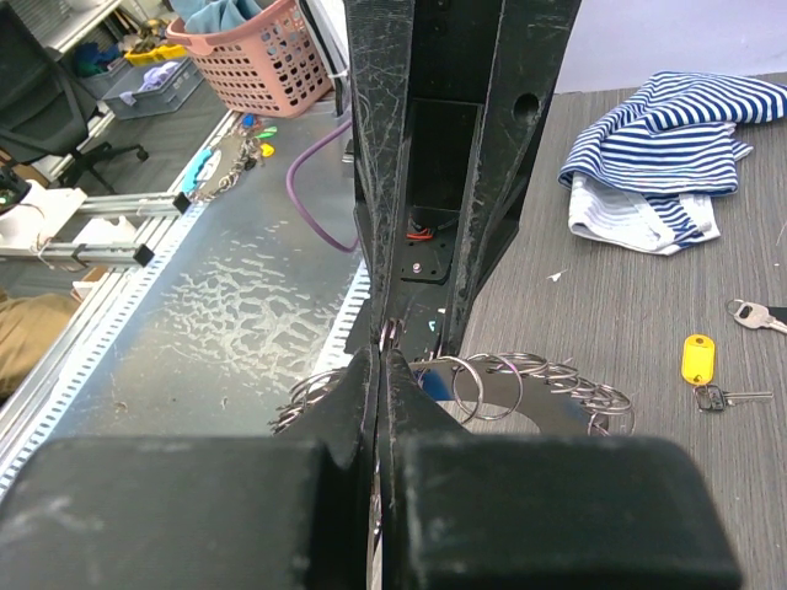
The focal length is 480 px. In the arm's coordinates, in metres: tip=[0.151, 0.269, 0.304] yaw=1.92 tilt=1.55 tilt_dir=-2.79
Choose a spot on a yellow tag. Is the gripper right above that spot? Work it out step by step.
Yellow tag: pixel (697, 347)
Where the gripper would land: (489, 554)
Error right in the image ≈ 0.198 m
Error up in the image ≈ 0.145 m
Image right, in the arm's axes = (cos(yaw), sin(yaw)) = (cos(1.92), sin(1.92)) = (-0.342, 0.940)
Image up, in the arm's axes = (-sin(yaw), cos(yaw)) = (-0.940, -0.342)
Move = error right * image right + error up * image up = 0.198 * (-0.342, 0.940) + 0.145 * (-0.940, -0.342) = (-0.204, 0.137) m
Target = tip + move = (0.151, 0.269) + (-0.204, 0.137) = (-0.053, 0.406) m
Length of the move = sqrt((-0.204)^2 + 0.137^2) = 0.246 m
Lined up (within 0.02 m)? 0.246 >= 0.02, so no
